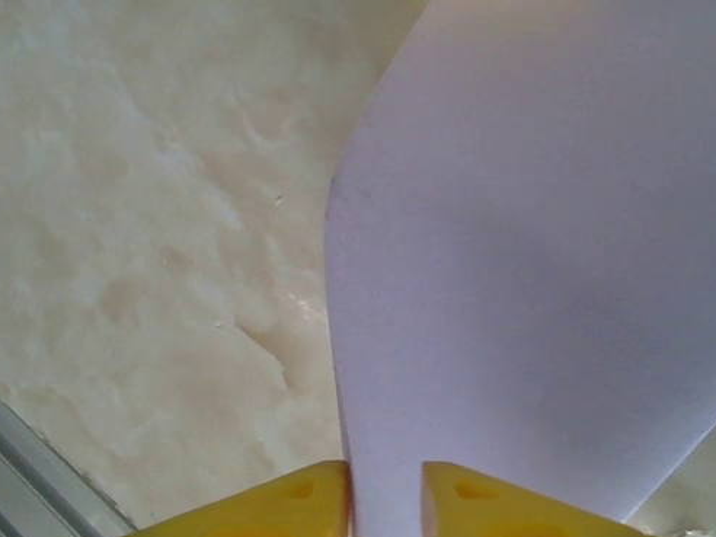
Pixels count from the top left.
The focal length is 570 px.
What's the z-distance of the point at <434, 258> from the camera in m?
0.134
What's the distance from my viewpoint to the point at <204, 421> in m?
0.173
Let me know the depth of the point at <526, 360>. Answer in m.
0.125
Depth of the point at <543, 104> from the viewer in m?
0.121
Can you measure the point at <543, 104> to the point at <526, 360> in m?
0.056
